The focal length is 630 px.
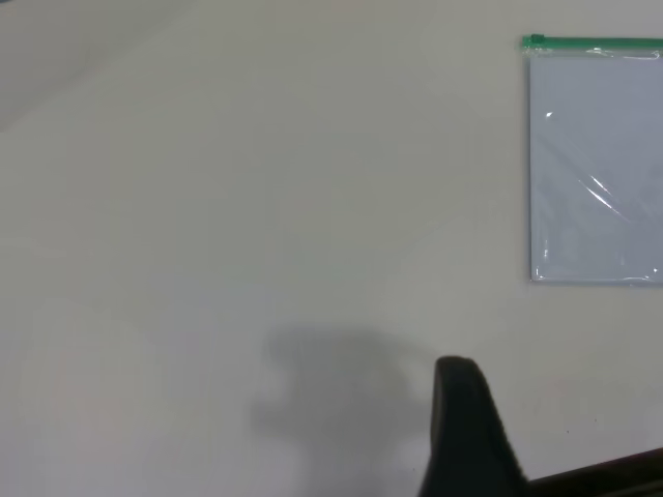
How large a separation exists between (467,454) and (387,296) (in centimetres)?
49.4

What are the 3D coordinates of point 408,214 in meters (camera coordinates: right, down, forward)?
(0.066, -0.039, 0.594)

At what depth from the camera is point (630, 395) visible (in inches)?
22.15

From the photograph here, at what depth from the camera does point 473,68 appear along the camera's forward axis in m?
0.605

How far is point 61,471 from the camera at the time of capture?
58.7 centimetres

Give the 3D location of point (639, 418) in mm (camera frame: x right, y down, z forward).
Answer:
(263, 143, 560)

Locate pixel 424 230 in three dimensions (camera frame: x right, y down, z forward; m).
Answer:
(0.080, -0.024, 0.591)

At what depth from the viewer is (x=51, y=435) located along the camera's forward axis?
591 mm

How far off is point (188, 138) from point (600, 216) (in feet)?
1.289

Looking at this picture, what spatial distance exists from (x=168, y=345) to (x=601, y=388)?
1.289 feet

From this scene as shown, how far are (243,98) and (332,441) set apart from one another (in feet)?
1.098

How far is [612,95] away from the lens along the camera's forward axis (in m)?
0.593

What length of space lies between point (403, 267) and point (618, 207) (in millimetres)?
202

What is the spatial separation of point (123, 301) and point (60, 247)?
0.269ft

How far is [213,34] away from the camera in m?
0.626

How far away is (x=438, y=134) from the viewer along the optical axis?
60.1 centimetres

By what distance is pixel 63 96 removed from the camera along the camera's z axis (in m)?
0.629

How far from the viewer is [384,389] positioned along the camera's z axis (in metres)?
0.576
